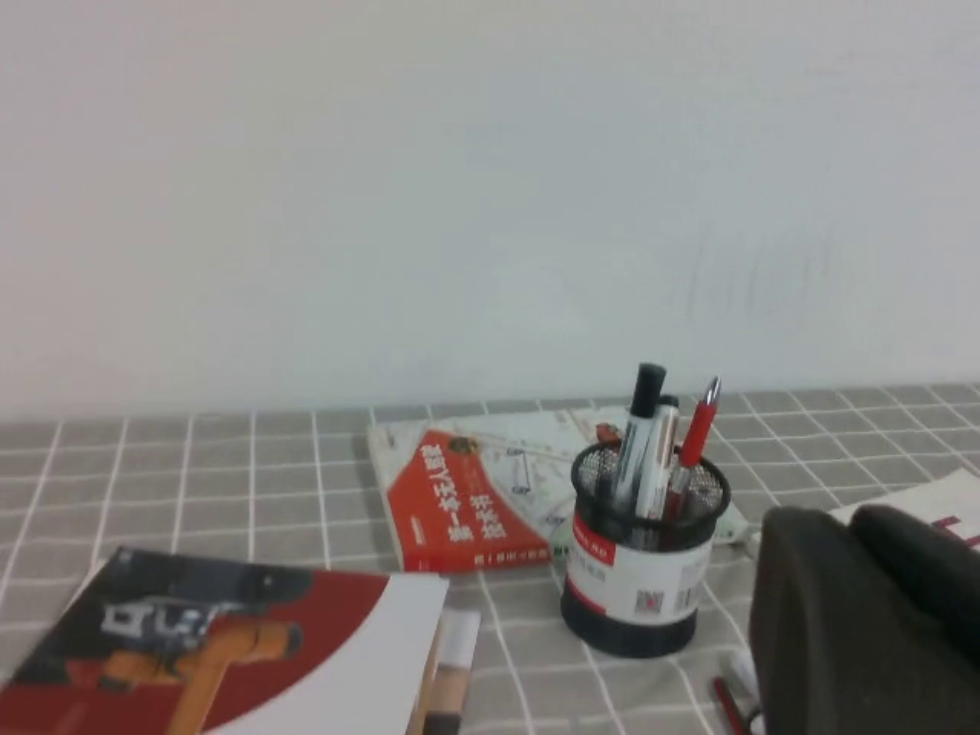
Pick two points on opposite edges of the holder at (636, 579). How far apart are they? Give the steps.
True span ≈ 7.5 cm
Edges: (573, 541), (706, 566)
Span in pixels = √((706 − 573)² + (566 − 541)²) = 135 px
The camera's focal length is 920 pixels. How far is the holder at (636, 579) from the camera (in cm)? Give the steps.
Depth = focal length × true span / span in pixels = 920 × 7.5 / 135 = 51.1 cm
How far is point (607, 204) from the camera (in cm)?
74.1
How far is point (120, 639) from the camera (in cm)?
52.6
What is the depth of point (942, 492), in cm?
69.5
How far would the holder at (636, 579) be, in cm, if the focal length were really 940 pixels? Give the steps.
Depth = focal length × true span / span in pixels = 940 × 7.5 / 135 = 52.2 cm
